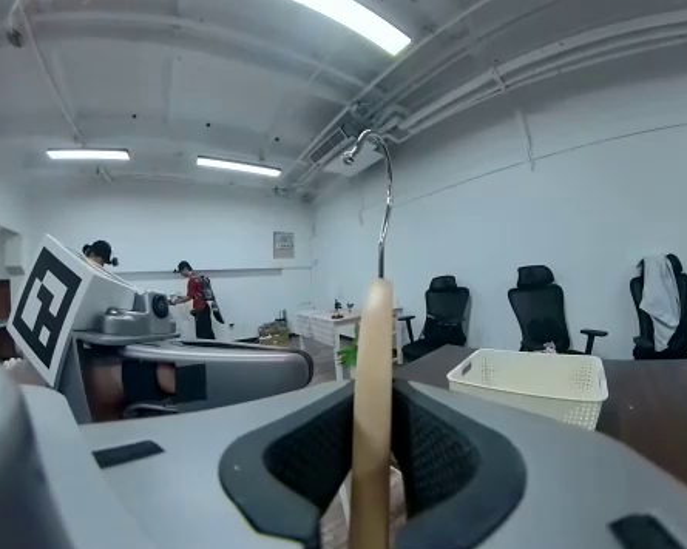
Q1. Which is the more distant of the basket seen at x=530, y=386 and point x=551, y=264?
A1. Point x=551, y=264 is more distant.

